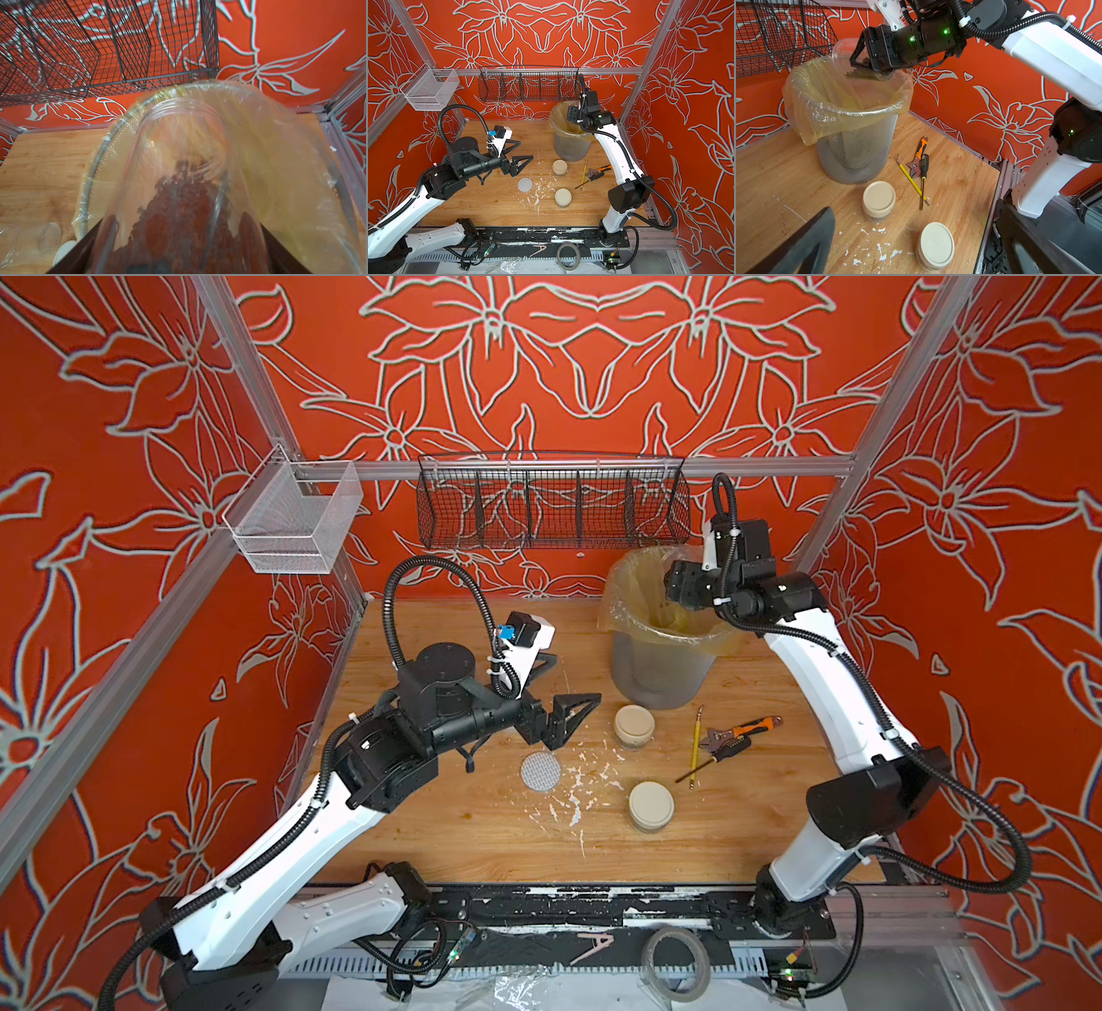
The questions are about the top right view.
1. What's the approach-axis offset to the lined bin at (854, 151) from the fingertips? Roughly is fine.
Around 28 centimetres forward.
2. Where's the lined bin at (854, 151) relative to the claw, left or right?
It's left for the lined bin at (854, 151).
